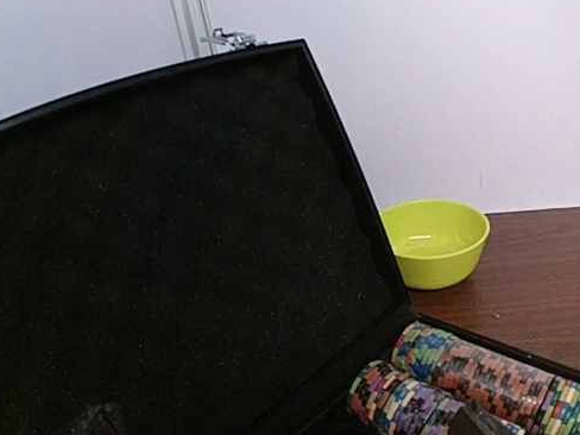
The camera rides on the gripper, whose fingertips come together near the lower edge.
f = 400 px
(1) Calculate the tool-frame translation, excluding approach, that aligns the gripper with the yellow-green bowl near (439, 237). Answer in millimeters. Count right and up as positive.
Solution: [+153, -83]
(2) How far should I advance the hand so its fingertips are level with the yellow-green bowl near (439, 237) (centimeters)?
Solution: 28
